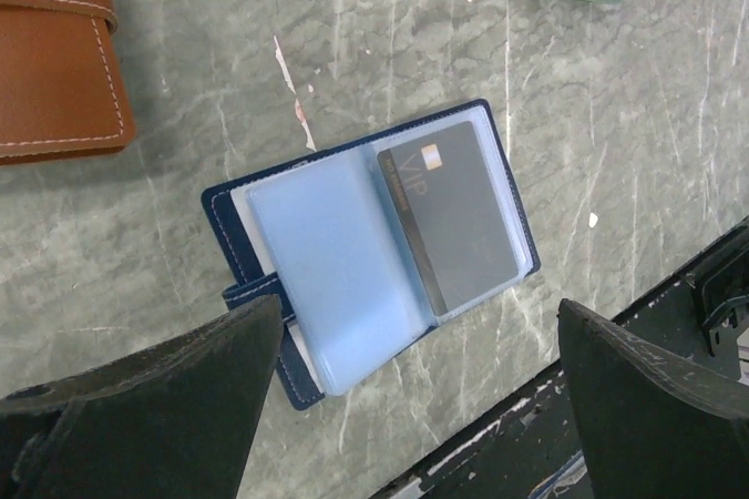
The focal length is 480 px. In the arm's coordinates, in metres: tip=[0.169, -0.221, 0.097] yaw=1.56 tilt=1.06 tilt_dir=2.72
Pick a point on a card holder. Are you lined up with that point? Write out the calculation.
Card holder: pixel (336, 261)
Spot straight below the gripper: (334, 296)
Gap right in the image ≈ 0.001 m
Gap up in the image ≈ 0.015 m
Image right, in the arm's axes = (cos(yaw), sin(yaw)) = (cos(1.56), sin(1.56)) = (0.011, 1.000)
Image up, in the arm's axes = (-sin(yaw), cos(yaw)) = (-1.000, 0.011)
Move = gap right × image right + gap up × image up = 0.001 × (0.011, 1.000) + 0.015 × (-1.000, 0.011) = (-0.015, 0.001) m
Target = tip + move = (0.169, -0.221) + (-0.015, 0.001) = (0.154, -0.220) m
Length of the move = √((-0.015)² + 0.001²) = 0.015 m
Lined up (within 0.02 m)? 0.015 < 0.02, so yes
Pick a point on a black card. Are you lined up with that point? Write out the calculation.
Black card: pixel (451, 227)
Spot straight below the gripper: (334, 296)
Gap right in the image ≈ 0.061 m
Gap up in the image ≈ 0.033 m
Image right, in the arm's axes = (cos(yaw), sin(yaw)) = (cos(1.56), sin(1.56)) = (0.011, 1.000)
Image up, in the arm's axes = (-sin(yaw), cos(yaw)) = (-1.000, 0.011)
Move = gap right × image right + gap up × image up = 0.061 × (0.011, 1.000) + 0.033 × (-1.000, 0.011) = (-0.032, 0.061) m
Target = tip + move = (0.169, -0.221) + (-0.032, 0.061) = (0.137, -0.160) m
Length of the move = √((-0.032)² + 0.061²) = 0.069 m
Lined up (within 0.02 m)? 0.069 ≥ 0.02, so no
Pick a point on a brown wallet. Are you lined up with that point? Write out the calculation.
Brown wallet: pixel (37, 72)
Spot straight below the gripper: (334, 296)
Gap right in the image ≈ -0.100 m
Gap up in the image ≈ 0.069 m
Image right, in the arm's axes = (cos(yaw), sin(yaw)) = (cos(1.56), sin(1.56)) = (0.011, 1.000)
Image up, in the arm's axes = (-sin(yaw), cos(yaw)) = (-1.000, 0.011)
Move = gap right × image right + gap up × image up = -0.100 × (0.011, 1.000) + 0.069 × (-1.000, 0.011) = (-0.070, -0.099) m
Target = tip + move = (0.169, -0.221) + (-0.070, -0.099) = (0.099, -0.320) m
Length of the move = √((-0.070)² + (-0.099)²) = 0.121 m
Lined up (within 0.02 m)? 0.121 ≥ 0.02, so no
